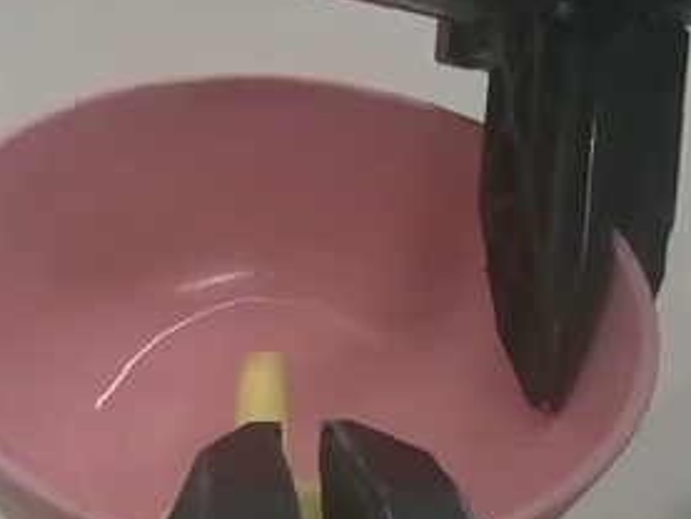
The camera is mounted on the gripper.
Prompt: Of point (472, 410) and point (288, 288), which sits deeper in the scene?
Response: point (288, 288)

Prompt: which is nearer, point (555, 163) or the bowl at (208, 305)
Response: point (555, 163)

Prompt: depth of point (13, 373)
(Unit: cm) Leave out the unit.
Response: 18.5

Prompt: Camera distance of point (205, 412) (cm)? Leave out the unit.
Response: 19.8

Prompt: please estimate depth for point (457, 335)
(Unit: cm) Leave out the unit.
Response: 20.7

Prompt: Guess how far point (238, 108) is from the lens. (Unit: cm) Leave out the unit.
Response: 21.1

